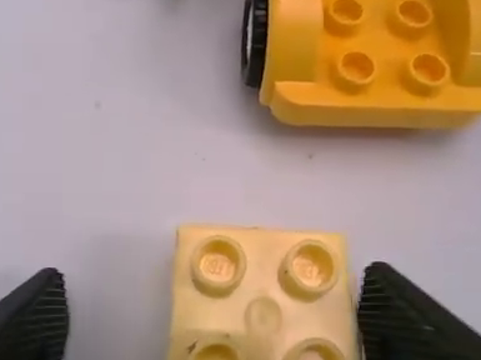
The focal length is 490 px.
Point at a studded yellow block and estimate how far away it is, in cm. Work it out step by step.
Pixel: (265, 330)
Opposite edges: (173, 319), (355, 319)
Size in pixels = 355 - 173 = 182 px
True size ≈ 3.2 cm
Depth = focal length * true size / size in pixels = 490 * 3.2 / 182 = 8.6 cm
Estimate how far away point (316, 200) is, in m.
0.117
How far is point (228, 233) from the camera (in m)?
0.089
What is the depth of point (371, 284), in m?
0.089
